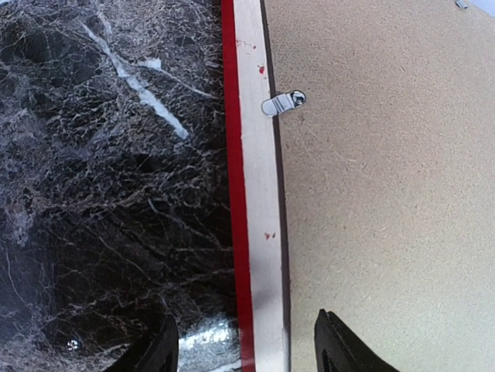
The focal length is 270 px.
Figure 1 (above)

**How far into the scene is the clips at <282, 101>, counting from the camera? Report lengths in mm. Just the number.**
113

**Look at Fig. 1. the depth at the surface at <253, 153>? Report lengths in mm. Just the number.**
111

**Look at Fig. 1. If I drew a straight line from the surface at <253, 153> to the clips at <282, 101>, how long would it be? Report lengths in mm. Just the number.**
27

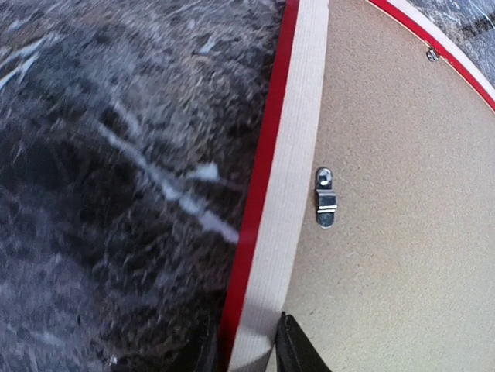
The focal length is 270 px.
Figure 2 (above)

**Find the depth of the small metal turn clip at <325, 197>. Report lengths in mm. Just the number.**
105

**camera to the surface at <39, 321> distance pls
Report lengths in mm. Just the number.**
78

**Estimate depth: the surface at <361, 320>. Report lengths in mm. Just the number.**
110

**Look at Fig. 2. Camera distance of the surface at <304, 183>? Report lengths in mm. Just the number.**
89

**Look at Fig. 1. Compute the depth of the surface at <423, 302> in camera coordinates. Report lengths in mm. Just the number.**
150

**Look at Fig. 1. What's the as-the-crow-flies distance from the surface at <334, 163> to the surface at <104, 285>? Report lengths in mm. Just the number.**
126

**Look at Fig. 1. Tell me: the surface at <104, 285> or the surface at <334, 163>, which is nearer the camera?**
surface at <104, 285>

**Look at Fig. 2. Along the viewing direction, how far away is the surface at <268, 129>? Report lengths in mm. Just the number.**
94

